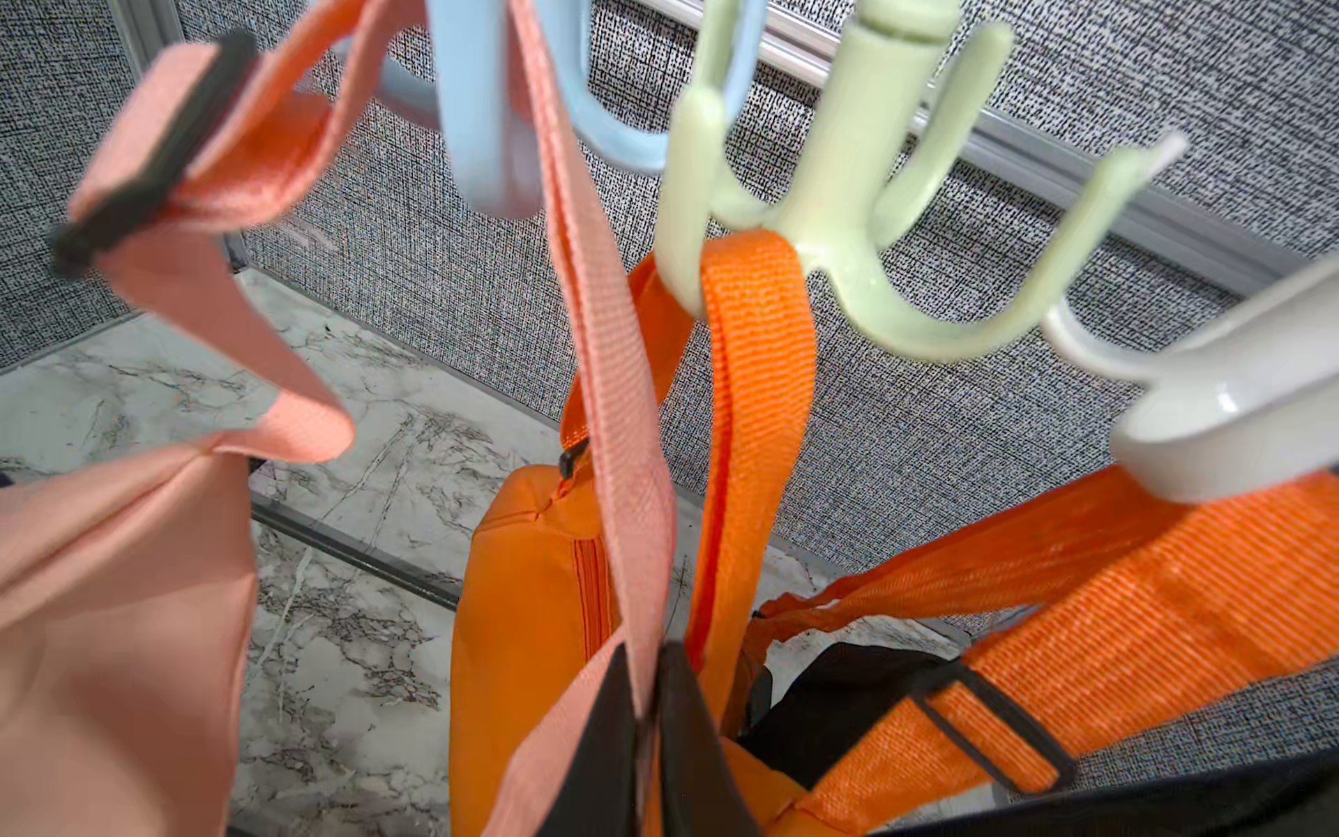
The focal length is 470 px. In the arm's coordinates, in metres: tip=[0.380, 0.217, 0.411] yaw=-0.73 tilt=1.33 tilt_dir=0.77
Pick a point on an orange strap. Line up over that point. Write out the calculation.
Orange strap: pixel (1211, 612)
Where the gripper would land: (657, 675)
Offset right in the image ≈ 0.099 m
Offset up in the image ≈ 0.007 m
Image right, in the arm's axes = (cos(yaw), sin(yaw)) = (cos(-0.73), sin(-0.73)) = (0.745, -0.667)
Image up, in the arm's axes = (-sin(yaw), cos(yaw)) = (0.667, 0.745)
Move = offset right * image right + offset up * image up = 0.099 * (0.745, -0.667) + 0.007 * (0.667, 0.745) = (0.078, -0.061) m
Target = tip + move = (0.380, 0.217) + (0.078, -0.061) = (0.458, 0.156) m
Distance to move = sqrt(0.078^2 + (-0.061)^2) = 0.099 m
Lined up before the move (within 0.02 m)? 0.099 >= 0.02, so no
